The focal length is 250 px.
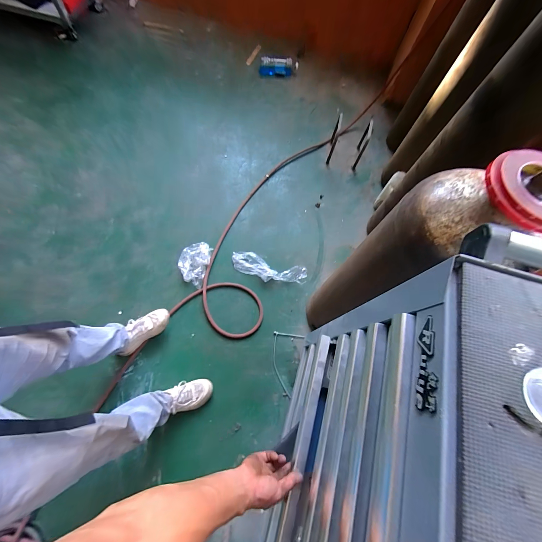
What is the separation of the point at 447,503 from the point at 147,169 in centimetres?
201.1

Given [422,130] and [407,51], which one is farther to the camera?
[407,51]

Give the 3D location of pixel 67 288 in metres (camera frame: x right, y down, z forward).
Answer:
(-1.036, 0.090, 1.255)

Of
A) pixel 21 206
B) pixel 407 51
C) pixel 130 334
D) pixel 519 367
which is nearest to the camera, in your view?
pixel 519 367

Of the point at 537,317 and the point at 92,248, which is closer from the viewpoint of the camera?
the point at 537,317

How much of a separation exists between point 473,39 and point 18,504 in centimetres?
182.3

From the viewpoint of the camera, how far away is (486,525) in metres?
0.188

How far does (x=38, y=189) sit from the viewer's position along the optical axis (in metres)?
1.521

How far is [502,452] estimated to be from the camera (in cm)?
20.7

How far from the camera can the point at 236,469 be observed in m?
0.465

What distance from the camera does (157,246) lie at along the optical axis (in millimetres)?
1378

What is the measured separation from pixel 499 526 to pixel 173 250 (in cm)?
142.8

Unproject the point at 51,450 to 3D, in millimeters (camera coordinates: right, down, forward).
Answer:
(-427, 348, 479)

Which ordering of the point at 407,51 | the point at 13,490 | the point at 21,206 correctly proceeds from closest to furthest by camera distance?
the point at 13,490 < the point at 21,206 < the point at 407,51

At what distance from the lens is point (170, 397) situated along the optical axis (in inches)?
39.57

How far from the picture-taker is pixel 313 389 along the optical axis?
0.570 metres

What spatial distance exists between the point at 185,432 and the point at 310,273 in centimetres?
94.6

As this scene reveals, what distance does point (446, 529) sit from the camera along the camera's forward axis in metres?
0.194

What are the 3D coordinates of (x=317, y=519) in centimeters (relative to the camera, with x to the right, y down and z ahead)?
(7.9, 41.7, 41.3)

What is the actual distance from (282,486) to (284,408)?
2.225 feet

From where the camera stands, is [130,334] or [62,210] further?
[62,210]

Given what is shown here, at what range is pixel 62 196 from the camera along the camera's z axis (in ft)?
4.975

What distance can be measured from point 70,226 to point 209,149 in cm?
103.0
